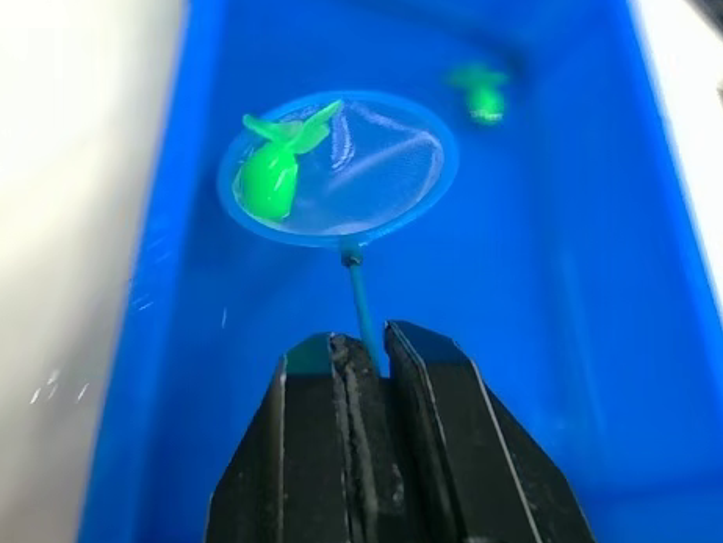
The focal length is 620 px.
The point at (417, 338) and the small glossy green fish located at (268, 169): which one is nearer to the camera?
the point at (417, 338)
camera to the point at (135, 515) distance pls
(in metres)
about 0.126 metres
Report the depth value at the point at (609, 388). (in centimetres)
about 25.0 centimetres
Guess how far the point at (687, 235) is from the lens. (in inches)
about 9.2 inches
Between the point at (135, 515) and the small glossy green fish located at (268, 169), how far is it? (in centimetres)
about 11.1 centimetres
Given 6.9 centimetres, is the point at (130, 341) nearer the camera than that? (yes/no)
no
